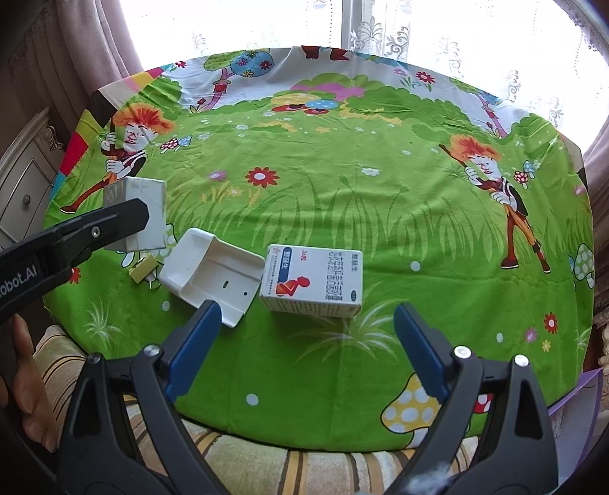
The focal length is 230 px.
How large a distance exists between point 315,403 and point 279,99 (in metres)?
0.448

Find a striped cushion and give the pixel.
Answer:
[305,463]

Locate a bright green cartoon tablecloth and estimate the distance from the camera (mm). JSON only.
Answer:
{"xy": [343, 183], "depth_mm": 253}

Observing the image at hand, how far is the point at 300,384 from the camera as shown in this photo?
5.90 inches

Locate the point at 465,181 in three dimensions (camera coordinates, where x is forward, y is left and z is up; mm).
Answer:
(259, -213, 75)

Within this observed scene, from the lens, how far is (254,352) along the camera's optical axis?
0.535ft

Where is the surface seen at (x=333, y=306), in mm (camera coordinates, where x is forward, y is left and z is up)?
(148, -17, -45)

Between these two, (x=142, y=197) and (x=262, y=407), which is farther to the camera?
(x=262, y=407)

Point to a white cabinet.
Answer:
(23, 183)

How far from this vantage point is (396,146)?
0.292 metres

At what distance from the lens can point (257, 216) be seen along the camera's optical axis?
0.753 feet

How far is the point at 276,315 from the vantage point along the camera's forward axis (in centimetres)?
17.9

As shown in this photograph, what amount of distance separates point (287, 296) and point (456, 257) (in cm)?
17.1

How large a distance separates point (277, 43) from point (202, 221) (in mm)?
549

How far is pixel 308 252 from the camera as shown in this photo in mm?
164

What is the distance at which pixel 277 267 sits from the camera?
159 mm

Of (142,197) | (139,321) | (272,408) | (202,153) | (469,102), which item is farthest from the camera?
(469,102)

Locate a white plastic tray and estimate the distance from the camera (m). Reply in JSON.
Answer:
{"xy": [213, 278], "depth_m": 0.194}

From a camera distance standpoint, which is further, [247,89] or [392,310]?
[247,89]

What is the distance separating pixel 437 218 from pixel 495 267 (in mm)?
89

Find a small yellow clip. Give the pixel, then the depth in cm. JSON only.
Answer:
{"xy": [141, 269], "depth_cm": 18.8}

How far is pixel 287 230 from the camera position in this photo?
0.726ft
